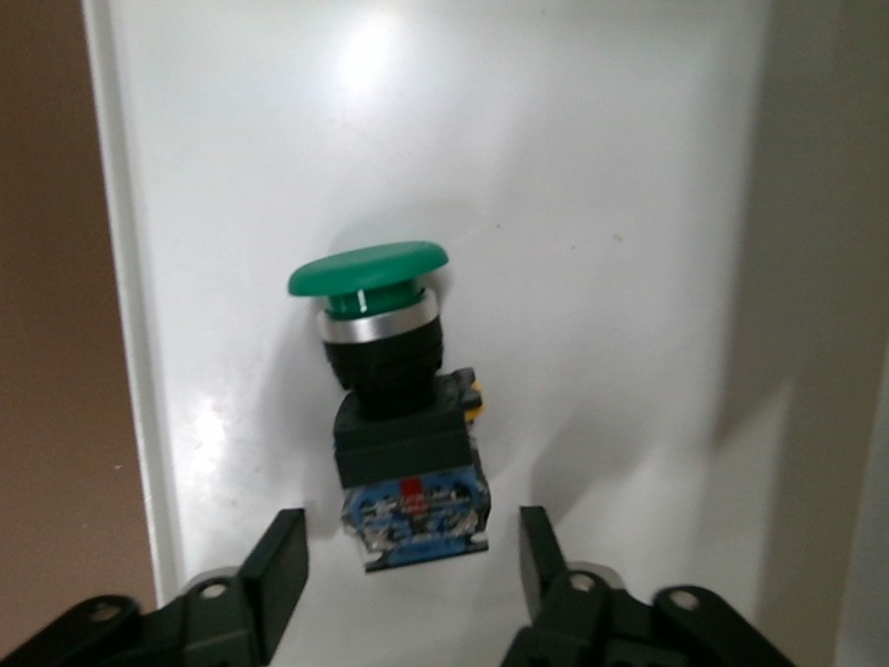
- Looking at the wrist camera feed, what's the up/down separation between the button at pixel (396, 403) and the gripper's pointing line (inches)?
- up 1.9 inches
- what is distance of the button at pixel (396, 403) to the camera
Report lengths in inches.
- about 5.0 inches
